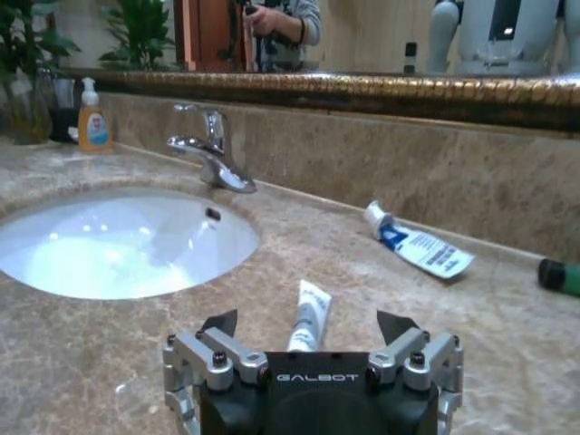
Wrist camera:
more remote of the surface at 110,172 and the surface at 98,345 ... the surface at 110,172
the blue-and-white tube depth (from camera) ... 39cm
